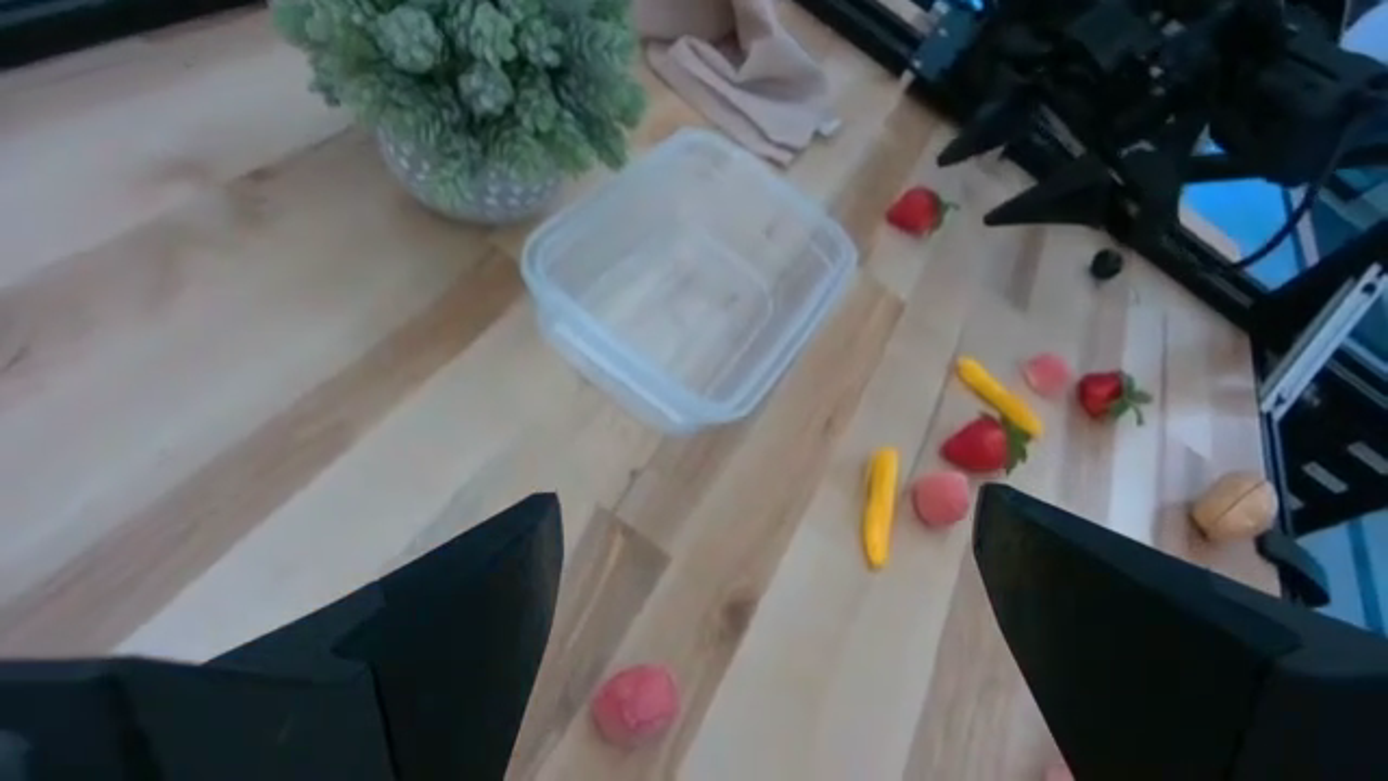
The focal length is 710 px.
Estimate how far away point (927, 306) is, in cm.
48.5
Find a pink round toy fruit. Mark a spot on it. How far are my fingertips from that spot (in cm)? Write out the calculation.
Where the fingertips would meet: pixel (766, 520), depth ≈ 11.0 cm
Pink round toy fruit: pixel (638, 695), depth ≈ 24.8 cm
Ahead = object depth − fingertip depth = 24.8 − 11.0 = 13.8 cm
Right of the fingertips ≈ -3.2 cm
Down from the fingertips ≈ 8.6 cm
Total distance = √(ahead² + right² + down²) = √(13.8² + (-3.2)² + 8.6²) = 16.6 cm
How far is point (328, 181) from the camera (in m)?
0.34
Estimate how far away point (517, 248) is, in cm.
36.6
